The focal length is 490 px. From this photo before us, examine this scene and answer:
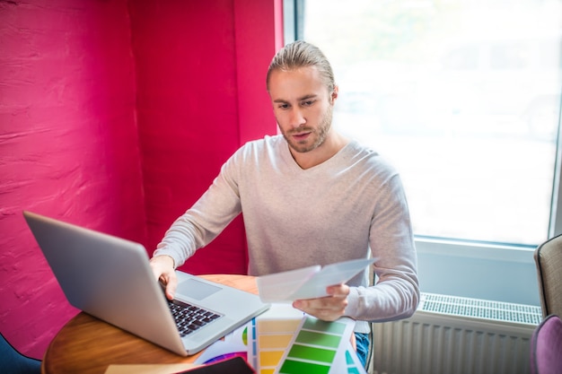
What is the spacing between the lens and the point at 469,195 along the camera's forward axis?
1996 millimetres

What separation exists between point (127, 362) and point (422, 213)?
4.58 feet

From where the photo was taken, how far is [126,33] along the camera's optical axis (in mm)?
2137

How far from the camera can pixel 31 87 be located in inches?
66.1

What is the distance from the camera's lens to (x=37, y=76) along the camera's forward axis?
1697mm

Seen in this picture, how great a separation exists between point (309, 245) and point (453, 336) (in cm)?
74

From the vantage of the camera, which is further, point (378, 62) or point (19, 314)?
point (378, 62)

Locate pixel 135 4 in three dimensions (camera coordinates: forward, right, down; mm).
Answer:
(2117, -636, -798)

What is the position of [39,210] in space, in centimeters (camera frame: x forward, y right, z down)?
(173, -86, 8)

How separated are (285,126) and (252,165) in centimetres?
23

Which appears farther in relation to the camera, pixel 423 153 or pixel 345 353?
pixel 423 153

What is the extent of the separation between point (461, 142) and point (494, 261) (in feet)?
1.65

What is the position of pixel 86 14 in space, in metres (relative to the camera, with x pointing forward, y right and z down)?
(1.89, -0.76, -0.67)

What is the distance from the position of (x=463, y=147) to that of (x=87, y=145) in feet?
4.95

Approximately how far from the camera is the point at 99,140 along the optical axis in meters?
2.00

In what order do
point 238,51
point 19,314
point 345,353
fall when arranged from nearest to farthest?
point 345,353, point 19,314, point 238,51

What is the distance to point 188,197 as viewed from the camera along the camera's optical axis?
2.25 m

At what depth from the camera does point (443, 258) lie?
204 centimetres

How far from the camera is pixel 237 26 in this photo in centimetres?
196

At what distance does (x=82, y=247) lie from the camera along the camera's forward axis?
101cm

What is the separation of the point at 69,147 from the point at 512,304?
5.97 ft

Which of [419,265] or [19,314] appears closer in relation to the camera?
[19,314]

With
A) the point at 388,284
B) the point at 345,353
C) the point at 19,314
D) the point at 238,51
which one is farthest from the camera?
the point at 238,51
